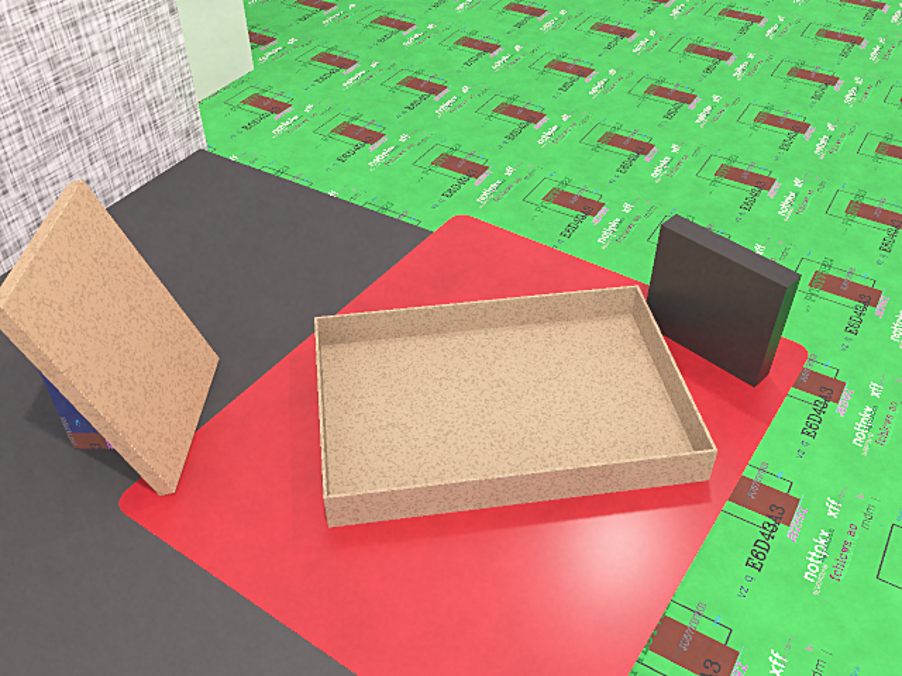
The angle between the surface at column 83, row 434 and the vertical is 0°.
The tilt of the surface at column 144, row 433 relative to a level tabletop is 69°.
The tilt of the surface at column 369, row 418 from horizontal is 0°.
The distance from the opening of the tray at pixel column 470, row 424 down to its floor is 36 mm.
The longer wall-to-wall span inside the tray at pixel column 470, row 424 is 317 mm.
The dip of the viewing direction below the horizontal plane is 43°.
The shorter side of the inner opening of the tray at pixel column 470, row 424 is 213 mm.
